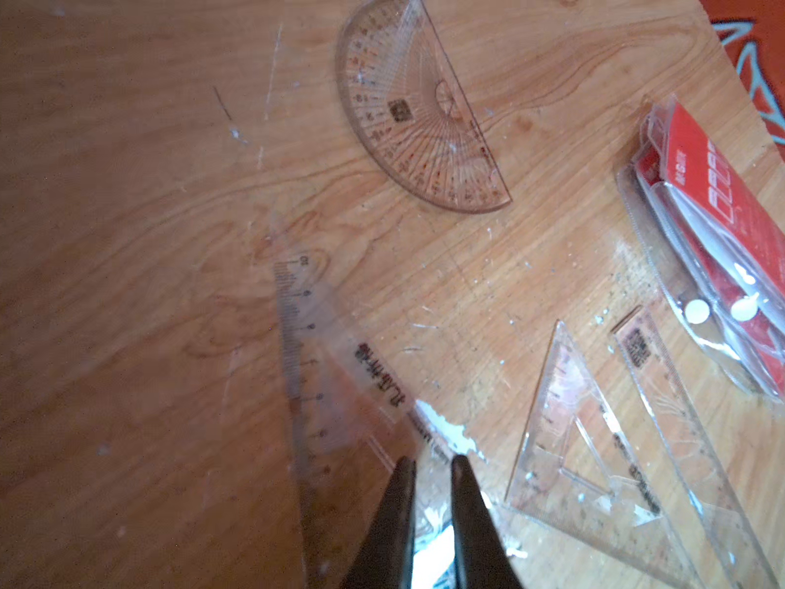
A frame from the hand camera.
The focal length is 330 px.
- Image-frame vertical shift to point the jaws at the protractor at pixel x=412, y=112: up
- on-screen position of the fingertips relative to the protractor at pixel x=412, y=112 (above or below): below
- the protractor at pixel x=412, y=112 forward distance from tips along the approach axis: 8.8 cm
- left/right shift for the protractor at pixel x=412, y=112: 0.8 cm to the left
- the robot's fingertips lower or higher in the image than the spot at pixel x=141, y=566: higher
